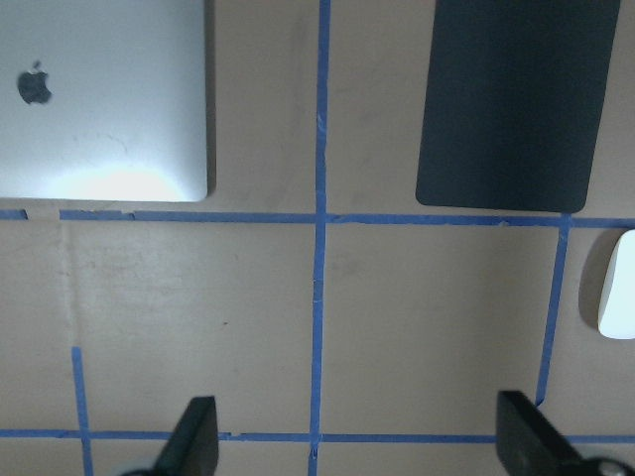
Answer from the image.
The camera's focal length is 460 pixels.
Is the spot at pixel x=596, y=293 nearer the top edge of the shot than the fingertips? Yes.
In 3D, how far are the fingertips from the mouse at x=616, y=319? 0.418 metres.
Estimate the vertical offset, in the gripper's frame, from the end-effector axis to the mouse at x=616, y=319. 0.058 metres down.
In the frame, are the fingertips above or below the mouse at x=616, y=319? Below.
